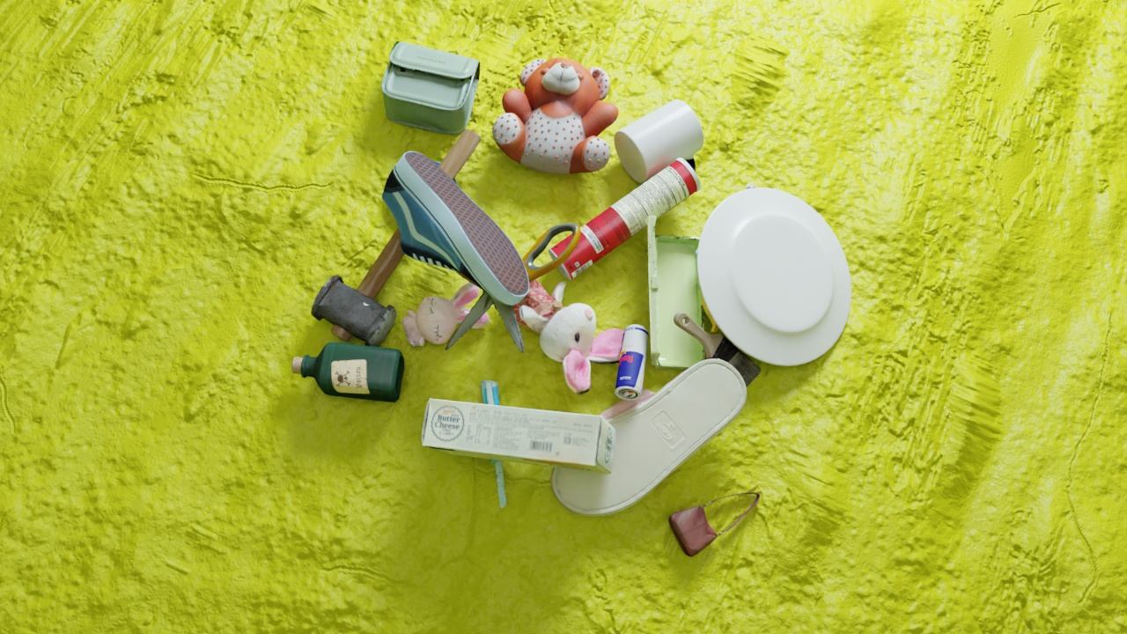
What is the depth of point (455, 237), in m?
0.955
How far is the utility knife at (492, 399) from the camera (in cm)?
100.9
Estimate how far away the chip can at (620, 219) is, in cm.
107.3
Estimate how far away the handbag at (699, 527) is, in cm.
99.8
